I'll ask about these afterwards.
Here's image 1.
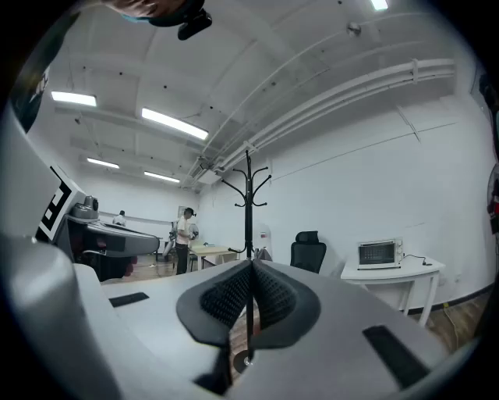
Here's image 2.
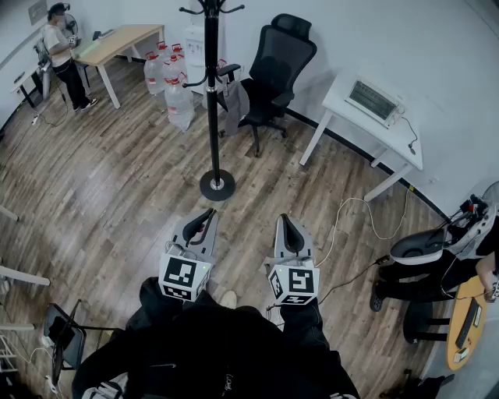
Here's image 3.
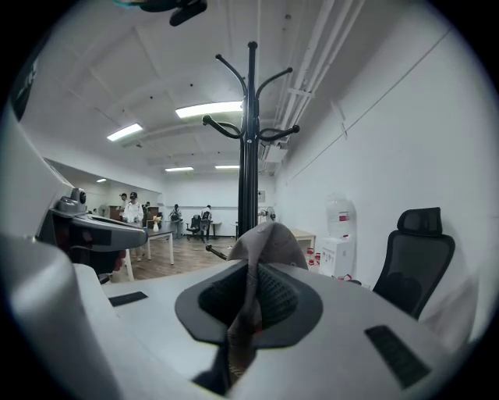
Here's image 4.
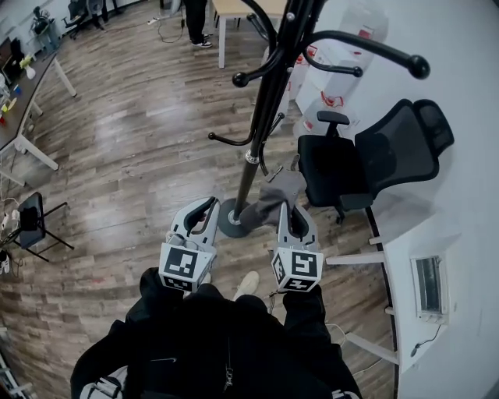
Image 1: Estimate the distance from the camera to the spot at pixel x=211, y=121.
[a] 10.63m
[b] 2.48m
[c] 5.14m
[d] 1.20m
b
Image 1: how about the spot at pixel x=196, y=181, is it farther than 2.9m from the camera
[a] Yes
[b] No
a
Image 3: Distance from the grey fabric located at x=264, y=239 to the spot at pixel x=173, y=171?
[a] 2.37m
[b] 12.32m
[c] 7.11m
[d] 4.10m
c
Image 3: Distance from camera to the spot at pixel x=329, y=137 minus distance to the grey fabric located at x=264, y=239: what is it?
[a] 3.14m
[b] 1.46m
b
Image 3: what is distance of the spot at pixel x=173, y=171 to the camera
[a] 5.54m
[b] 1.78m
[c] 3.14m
a
